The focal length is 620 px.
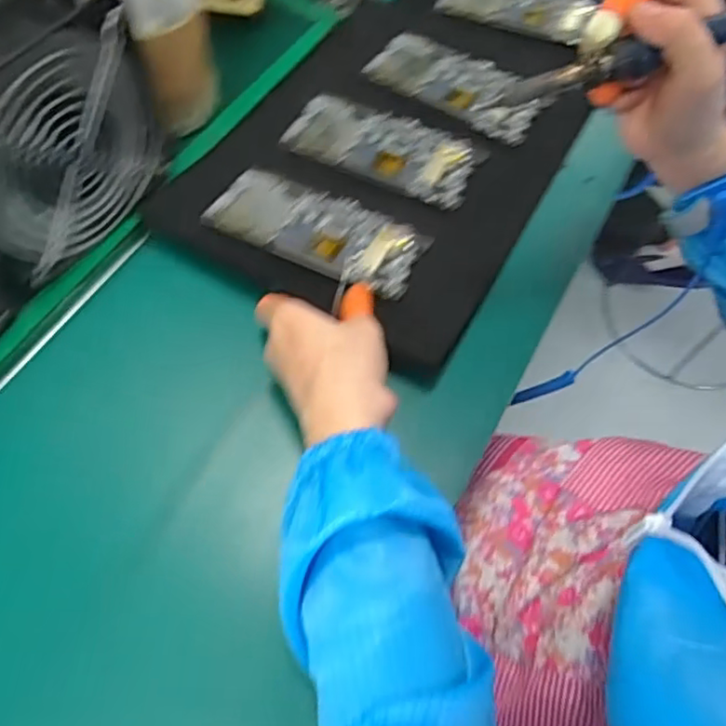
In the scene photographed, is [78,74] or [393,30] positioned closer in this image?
[78,74]

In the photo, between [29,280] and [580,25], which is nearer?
[29,280]

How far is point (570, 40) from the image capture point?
57.3 cm

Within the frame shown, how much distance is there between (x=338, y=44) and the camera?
0.56 meters

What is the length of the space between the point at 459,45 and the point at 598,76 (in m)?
0.27

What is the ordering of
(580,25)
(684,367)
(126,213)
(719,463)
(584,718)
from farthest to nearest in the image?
(684,367) → (580,25) → (126,213) → (584,718) → (719,463)

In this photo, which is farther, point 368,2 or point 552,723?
point 368,2

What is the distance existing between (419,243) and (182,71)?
0.22 meters

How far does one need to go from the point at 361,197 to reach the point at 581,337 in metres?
1.01

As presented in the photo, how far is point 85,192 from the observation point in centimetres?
41.0

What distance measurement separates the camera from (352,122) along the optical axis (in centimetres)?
51.5

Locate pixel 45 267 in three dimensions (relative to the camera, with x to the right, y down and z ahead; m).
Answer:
(-0.214, -0.064, 0.418)

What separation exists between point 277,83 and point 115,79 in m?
0.18

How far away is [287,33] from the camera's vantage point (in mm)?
569

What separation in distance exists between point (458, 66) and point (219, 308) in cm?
30.1

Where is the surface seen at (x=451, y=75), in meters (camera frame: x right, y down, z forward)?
(0.078, -0.253, 0.546)

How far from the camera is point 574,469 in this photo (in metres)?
0.50

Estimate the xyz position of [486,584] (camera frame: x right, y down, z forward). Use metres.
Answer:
(0.093, 0.166, 0.465)

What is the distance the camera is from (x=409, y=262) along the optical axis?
0.45m

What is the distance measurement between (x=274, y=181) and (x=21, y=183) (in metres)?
0.17

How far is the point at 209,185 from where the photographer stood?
46.9 centimetres

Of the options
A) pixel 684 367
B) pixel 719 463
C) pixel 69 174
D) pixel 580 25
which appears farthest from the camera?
pixel 684 367

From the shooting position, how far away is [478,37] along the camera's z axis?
57.3 centimetres
